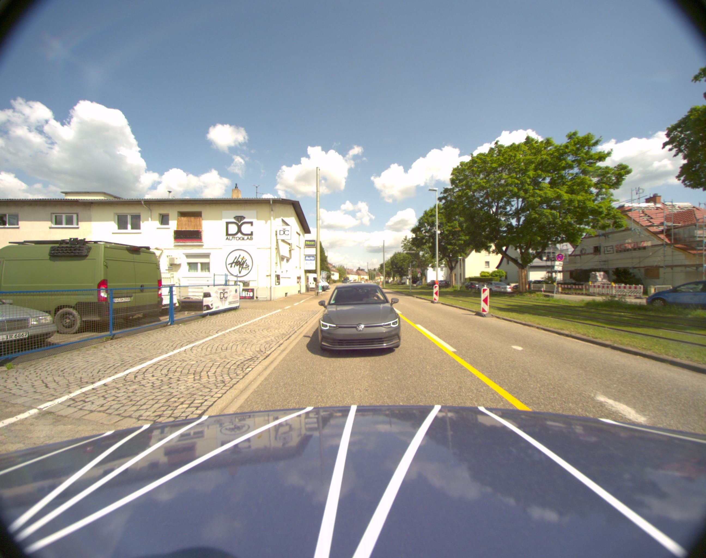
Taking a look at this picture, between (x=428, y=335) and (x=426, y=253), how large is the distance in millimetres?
47721

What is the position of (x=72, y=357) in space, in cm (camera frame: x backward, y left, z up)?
(-526, 597, -161)

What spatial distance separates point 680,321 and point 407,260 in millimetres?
61553

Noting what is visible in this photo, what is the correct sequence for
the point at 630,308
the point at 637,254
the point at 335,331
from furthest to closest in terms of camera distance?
the point at 637,254
the point at 630,308
the point at 335,331

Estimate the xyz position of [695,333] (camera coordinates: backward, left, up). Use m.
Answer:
(-7.54, -10.38, -1.59)

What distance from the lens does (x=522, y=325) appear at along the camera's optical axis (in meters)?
8.63

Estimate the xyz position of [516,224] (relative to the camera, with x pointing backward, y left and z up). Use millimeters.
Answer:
(-26299, -17211, 6023)

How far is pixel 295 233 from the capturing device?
2376 cm

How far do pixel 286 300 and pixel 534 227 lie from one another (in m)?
21.8

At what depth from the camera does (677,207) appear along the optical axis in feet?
90.5

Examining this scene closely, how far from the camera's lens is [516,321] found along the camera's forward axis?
9.20 m

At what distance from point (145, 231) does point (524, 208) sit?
30516 mm

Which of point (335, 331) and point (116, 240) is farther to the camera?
point (116, 240)

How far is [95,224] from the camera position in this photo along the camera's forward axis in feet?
58.7

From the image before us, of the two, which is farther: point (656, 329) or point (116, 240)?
point (116, 240)

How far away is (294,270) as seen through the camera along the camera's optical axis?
77.6ft

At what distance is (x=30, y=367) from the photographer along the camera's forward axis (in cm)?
467

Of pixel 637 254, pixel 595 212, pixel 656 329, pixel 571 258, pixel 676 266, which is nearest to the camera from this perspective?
pixel 656 329

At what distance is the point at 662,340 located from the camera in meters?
6.79

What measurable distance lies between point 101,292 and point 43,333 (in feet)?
6.86

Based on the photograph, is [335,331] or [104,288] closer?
[335,331]

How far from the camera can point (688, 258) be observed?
22011mm

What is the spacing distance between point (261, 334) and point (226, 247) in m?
12.9
